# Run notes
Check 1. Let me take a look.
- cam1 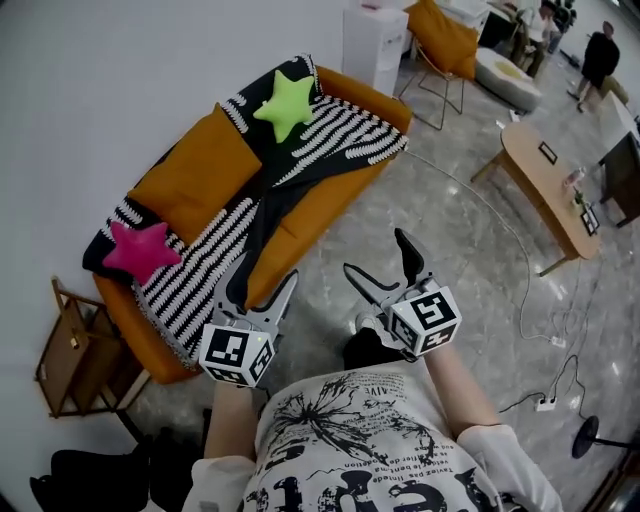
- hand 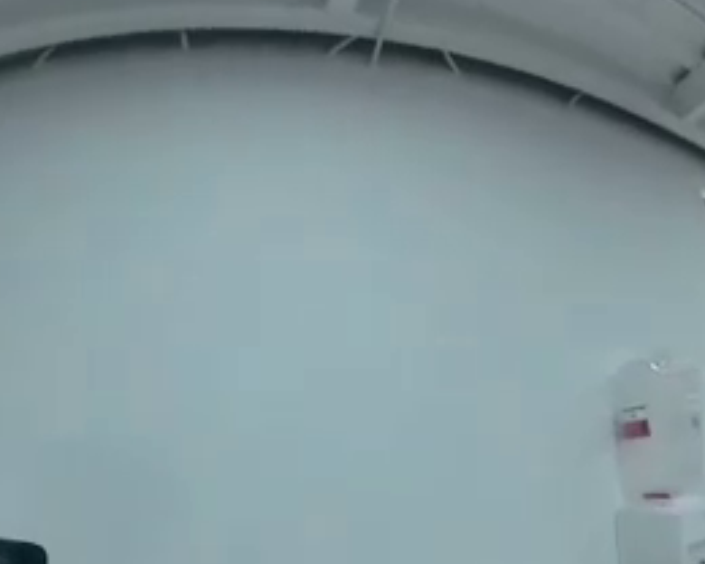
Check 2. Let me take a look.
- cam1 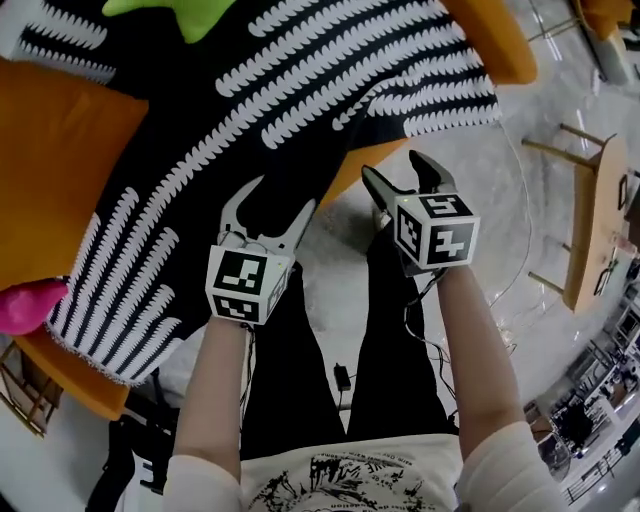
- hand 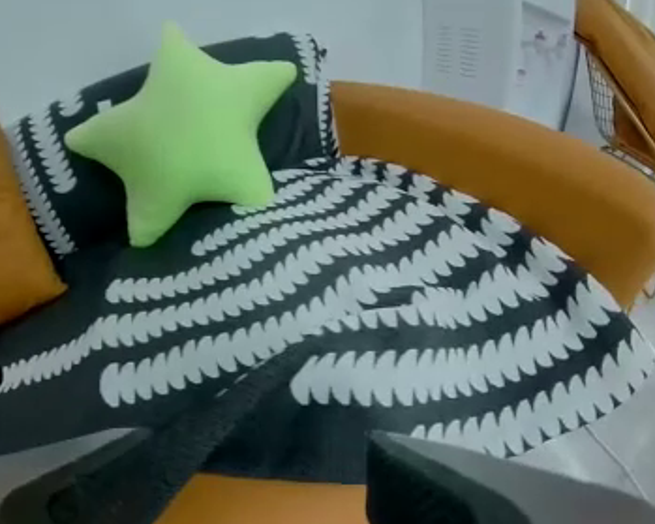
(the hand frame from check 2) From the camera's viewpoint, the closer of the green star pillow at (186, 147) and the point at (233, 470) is the point at (233, 470).
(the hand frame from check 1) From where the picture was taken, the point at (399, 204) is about 1.57 meters away.
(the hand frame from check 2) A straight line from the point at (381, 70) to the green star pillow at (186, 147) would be 0.62 meters long.
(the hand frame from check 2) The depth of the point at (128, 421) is 0.20 meters.
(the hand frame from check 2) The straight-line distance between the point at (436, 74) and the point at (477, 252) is 0.72 meters.
